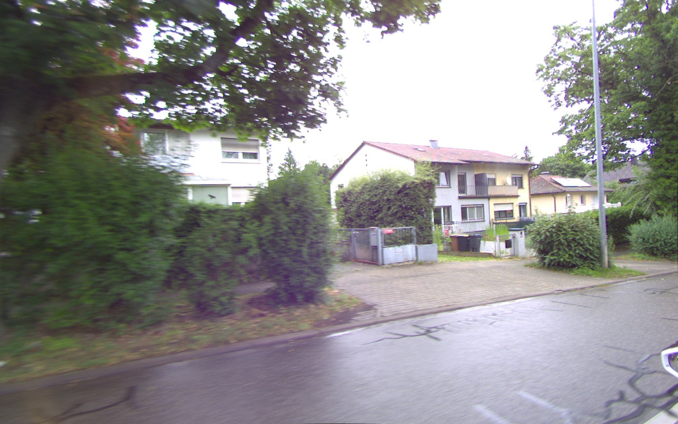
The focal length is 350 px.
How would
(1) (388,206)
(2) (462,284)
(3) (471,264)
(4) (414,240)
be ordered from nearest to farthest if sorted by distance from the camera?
(2) (462,284) → (3) (471,264) → (4) (414,240) → (1) (388,206)

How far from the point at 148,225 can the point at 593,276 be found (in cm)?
1101

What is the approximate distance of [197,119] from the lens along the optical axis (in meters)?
8.10

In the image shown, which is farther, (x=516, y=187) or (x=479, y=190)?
(x=516, y=187)

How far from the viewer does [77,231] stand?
428cm

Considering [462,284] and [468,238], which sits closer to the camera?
[462,284]

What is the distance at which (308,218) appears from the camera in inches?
249

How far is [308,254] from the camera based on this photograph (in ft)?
20.2

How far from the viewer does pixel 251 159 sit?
1901cm

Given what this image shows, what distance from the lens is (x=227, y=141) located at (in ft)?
60.9

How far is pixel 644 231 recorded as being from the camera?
15.1 meters

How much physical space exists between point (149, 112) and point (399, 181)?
25.5 ft

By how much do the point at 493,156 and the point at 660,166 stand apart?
60.4 feet

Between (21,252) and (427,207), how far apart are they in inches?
410

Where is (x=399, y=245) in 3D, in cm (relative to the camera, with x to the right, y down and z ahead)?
(191, 99, 1145)

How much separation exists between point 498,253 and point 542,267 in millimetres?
3257

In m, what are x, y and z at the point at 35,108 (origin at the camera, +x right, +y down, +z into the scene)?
(-4.00, -1.33, 4.55)

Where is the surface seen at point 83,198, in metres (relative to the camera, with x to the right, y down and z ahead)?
(-3.29, -0.20, 4.44)

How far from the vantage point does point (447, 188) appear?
28831 millimetres

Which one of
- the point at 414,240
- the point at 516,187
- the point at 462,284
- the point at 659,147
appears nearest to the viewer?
the point at 462,284

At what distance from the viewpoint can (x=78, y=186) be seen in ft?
15.0

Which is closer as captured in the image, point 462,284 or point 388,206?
point 462,284

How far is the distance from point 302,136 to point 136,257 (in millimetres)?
4281
